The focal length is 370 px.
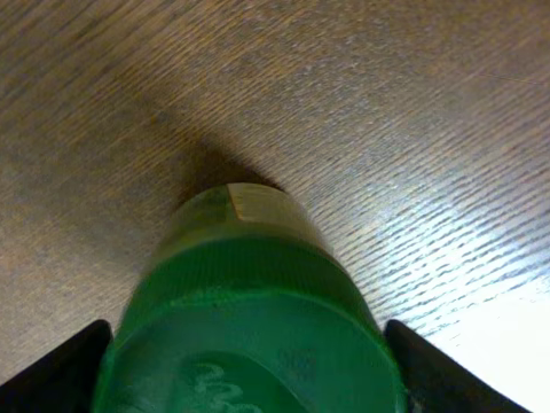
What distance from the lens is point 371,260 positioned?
0.162 m

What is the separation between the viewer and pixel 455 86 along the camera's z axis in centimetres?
14.5

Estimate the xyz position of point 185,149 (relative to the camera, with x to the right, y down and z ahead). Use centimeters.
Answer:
(-3.5, -2.2, 14.1)

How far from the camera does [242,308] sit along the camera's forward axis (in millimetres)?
69

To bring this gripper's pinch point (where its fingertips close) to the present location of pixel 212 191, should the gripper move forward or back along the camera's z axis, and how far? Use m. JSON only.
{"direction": "forward", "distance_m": 0.042}

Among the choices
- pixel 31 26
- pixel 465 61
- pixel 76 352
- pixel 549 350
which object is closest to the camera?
pixel 76 352

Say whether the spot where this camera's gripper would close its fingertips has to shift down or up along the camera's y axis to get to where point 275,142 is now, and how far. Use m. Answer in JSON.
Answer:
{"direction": "up", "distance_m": 0.059}

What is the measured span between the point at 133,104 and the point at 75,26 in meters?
0.033

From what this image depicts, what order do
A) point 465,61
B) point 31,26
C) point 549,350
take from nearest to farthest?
1. point 31,26
2. point 465,61
3. point 549,350

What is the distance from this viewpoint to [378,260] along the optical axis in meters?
0.163

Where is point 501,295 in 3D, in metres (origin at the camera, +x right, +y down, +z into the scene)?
(0.100, 0.039, 0.174)

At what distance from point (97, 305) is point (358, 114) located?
0.440 ft

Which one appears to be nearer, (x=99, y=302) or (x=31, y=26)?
(x=31, y=26)

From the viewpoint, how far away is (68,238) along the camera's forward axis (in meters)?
0.145

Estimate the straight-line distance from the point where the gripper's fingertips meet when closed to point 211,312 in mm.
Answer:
30

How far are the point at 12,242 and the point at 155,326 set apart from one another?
4.54 inches

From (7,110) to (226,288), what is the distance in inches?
4.76

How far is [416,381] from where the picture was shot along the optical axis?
2.76 inches

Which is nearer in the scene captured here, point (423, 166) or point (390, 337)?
point (390, 337)

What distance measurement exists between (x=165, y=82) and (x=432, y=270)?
5.29 inches

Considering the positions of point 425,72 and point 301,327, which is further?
point 425,72

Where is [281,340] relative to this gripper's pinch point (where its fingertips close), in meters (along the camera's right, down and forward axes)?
(0.010, -0.009, -0.024)

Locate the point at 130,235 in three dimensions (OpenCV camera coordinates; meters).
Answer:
(-0.060, 0.012, 0.148)

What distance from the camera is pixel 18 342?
0.157m

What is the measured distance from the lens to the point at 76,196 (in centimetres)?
14.1

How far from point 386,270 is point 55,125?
0.146 m

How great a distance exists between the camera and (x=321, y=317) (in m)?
0.071
